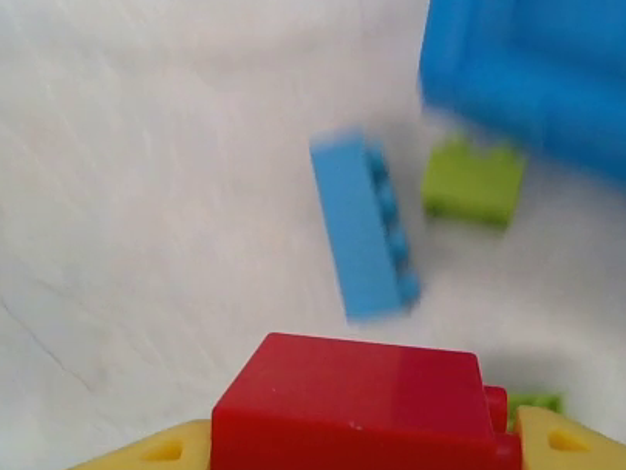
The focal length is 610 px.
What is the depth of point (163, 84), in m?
0.27
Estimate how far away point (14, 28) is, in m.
0.29
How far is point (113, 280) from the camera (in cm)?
25.0
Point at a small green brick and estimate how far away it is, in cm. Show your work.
Position in the image: (472, 183)
Edges: (425, 172), (519, 189)
Apparent size = sqrt((519 - 425)^2 + (189 - 172)^2) = 96 px
Physical size ≈ 3.1 cm
Distance from the camera = focal length * physical size / apparent size = 610 * 3.1 / 96 = 19.7 cm
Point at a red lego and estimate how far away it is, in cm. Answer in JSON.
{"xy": [343, 407], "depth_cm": 8.1}
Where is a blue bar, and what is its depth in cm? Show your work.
Position in the image: (364, 226)
Edges: (343, 136), (385, 315)
Apparent size = sqrt((385 - 343)^2 + (315 - 136)^2) = 184 px
Physical size ≈ 6.3 cm
Distance from the camera = focal length * physical size / apparent size = 610 * 6.3 / 184 = 20.9 cm
